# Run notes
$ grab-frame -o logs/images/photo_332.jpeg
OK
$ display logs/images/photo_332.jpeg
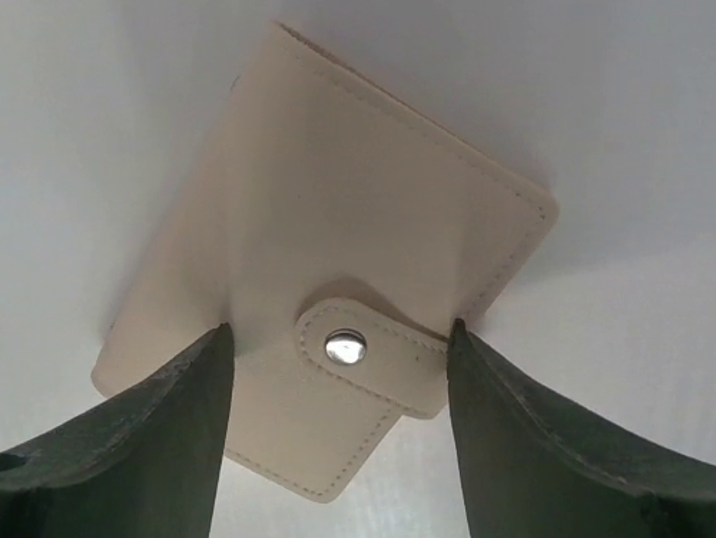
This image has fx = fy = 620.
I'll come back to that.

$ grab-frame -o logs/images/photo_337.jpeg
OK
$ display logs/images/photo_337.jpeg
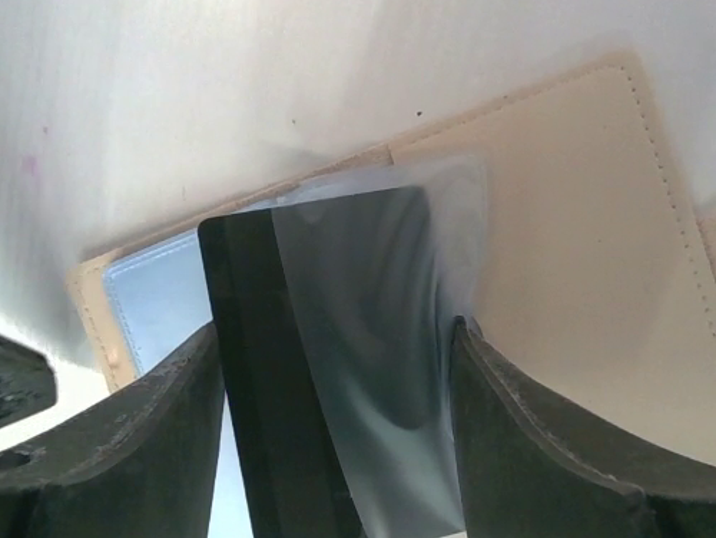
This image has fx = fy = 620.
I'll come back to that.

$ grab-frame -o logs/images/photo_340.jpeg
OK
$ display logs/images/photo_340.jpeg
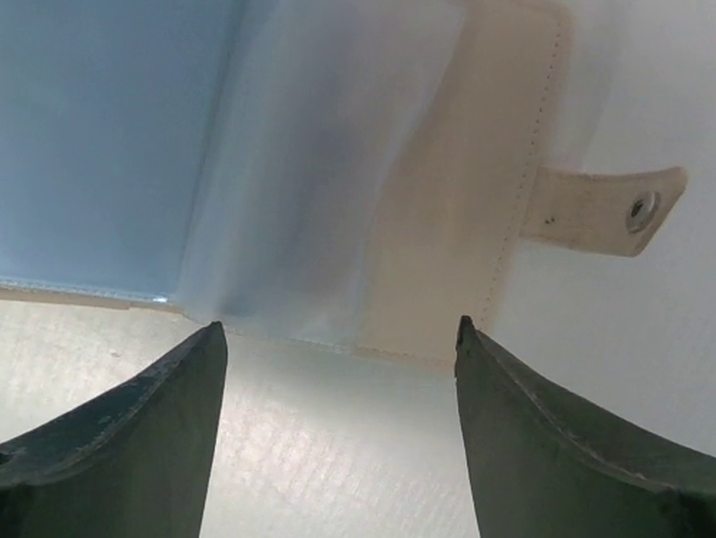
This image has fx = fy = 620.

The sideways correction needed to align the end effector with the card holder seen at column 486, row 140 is 1.6 inches right.
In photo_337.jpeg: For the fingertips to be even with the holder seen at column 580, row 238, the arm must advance 0.5 inches.
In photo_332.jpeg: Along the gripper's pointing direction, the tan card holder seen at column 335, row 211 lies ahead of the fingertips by 0.8 inches.
